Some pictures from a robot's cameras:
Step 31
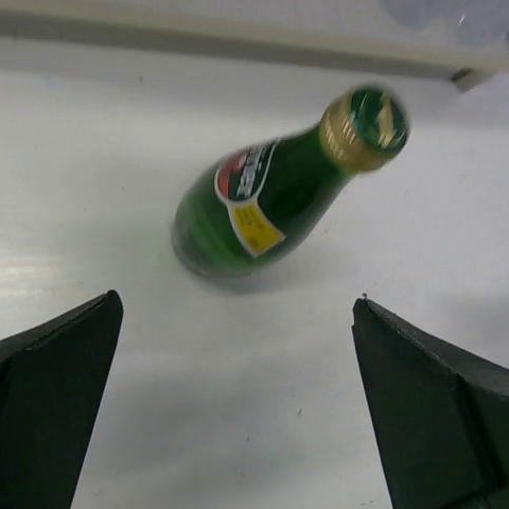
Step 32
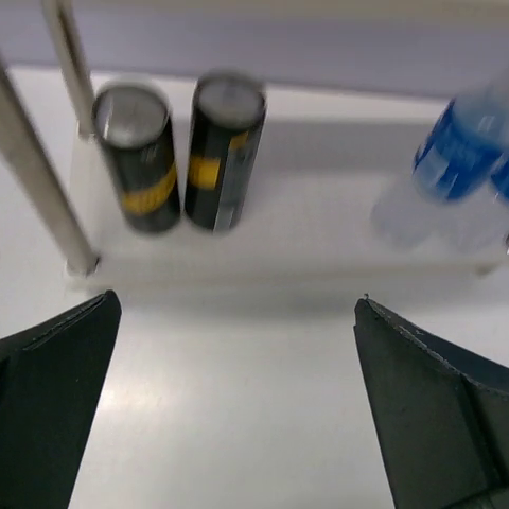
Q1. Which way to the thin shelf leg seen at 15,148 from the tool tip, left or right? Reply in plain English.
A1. To line up with the thin shelf leg seen at 15,148, the gripper must shift left.

